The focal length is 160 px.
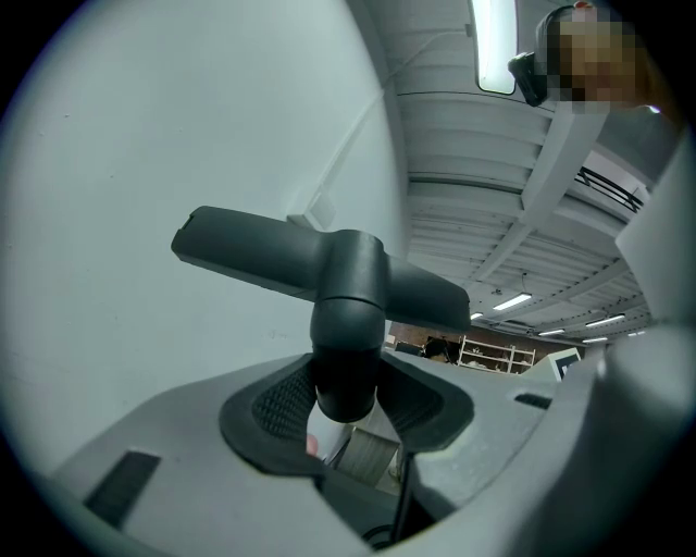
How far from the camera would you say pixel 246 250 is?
3.08 inches

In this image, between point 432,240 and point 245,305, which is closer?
point 245,305

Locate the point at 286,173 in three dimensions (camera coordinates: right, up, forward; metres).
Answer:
(-0.116, 0.195, 0.267)

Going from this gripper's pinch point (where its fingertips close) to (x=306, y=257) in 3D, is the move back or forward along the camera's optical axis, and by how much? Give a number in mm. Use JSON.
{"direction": "back", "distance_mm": 27}

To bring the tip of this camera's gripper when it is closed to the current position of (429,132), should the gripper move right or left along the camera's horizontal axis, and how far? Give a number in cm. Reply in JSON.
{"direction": "right", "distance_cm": 62.4}

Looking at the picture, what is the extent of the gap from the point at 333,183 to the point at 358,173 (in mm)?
171

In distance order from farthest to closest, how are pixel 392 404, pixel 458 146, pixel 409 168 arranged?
pixel 409 168 → pixel 458 146 → pixel 392 404

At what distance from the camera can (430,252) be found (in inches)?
105.92

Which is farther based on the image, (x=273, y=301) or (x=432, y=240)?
(x=432, y=240)

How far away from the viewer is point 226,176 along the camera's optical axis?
17.7 cm

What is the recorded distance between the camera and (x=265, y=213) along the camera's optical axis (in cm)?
25.2

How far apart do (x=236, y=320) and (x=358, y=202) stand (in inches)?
20.03

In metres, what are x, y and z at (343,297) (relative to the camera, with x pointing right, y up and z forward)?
(-0.003, -0.010, 0.078)

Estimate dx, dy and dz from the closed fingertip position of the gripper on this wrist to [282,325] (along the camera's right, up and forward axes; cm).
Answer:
(-15.2, -5.3, 22.5)

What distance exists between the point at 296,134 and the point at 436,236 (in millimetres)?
2428

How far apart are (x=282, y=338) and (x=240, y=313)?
129 millimetres

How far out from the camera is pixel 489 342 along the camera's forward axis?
14.822 ft

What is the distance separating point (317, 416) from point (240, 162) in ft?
2.790

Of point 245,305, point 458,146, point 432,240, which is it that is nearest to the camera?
point 245,305

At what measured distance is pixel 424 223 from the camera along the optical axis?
6.739ft

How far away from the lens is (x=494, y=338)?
176.47 inches

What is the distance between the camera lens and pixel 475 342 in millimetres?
4604

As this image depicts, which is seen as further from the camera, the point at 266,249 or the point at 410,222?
the point at 410,222

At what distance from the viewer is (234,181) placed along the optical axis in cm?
18.9

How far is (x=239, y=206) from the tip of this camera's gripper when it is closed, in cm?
25.3

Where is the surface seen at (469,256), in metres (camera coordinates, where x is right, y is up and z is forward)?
(1.969, 0.342, 2.318)

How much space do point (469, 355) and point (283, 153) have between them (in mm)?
6660
